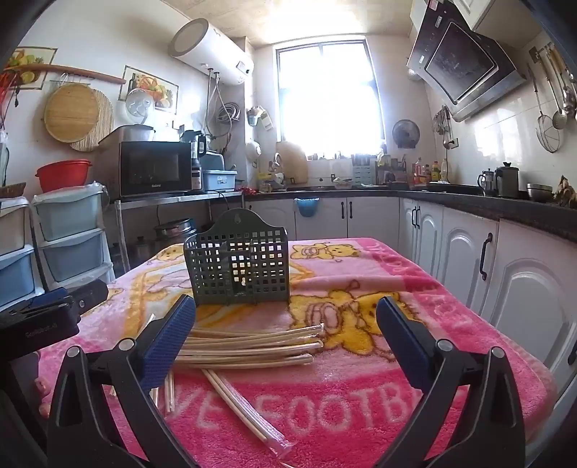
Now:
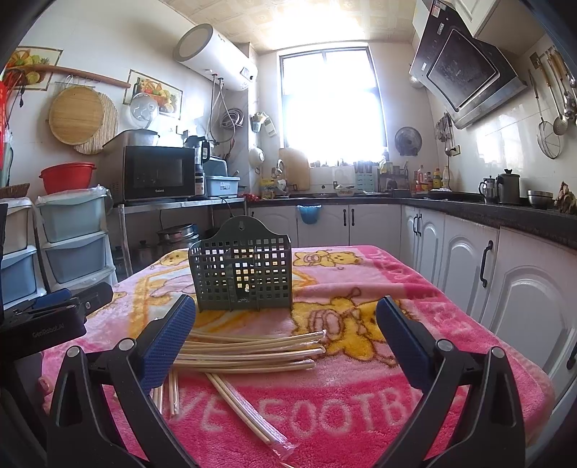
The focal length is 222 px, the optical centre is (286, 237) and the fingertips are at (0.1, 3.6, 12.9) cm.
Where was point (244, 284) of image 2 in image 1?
[240, 278]
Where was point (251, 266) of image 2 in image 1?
[247, 259]
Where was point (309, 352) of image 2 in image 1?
[306, 347]
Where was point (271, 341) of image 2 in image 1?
[268, 336]
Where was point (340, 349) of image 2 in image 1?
[339, 343]
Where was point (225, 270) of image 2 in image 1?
[222, 263]
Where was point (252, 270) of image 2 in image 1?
[248, 264]
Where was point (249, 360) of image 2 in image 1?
[246, 355]
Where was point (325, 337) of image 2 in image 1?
[323, 331]
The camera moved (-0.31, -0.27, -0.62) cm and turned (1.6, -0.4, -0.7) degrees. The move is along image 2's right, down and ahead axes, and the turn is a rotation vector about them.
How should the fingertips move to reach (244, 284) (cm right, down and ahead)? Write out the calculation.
Same point in image 1: (240, 278)
Lens distortion: small
With the camera's turn undone = (240, 278) rotated by (-1.6, 0.4, 0.7) degrees = (241, 284)
Parallax in x = 241 - 244 = -3 px, too small to triangulate
Depth by eye: about 36.8 cm
Right of the camera: about -7.2 cm
Down from the camera: about 8.2 cm
From the fingertips = (right, down, depth) - fingertips = (-7.2, 8.2, 36.8) - (0.1, 3.6, 12.9) = (-7.3, 4.6, 23.9) cm
Would closing now pinch that exact spot? no
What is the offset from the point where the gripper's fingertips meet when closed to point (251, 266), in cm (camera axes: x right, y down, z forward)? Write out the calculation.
Same point in image 1: (247, 259)
Lens distortion: small
With the camera's turn undone = (247, 259) rotated by (-1.6, 0.4, 0.7) degrees = (248, 265)
Parallax in x = 248 - 251 = -3 px, too small to triangulate
Depth by eye: about 36.0 cm
Right of the camera: about -5.8 cm
Down from the camera: about 4.9 cm
From the fingertips = (right, down, depth) - fingertips = (-5.8, 4.9, 36.0) - (0.1, 3.6, 12.9) = (-5.9, 1.3, 23.1) cm
Would closing now pinch that exact spot? no
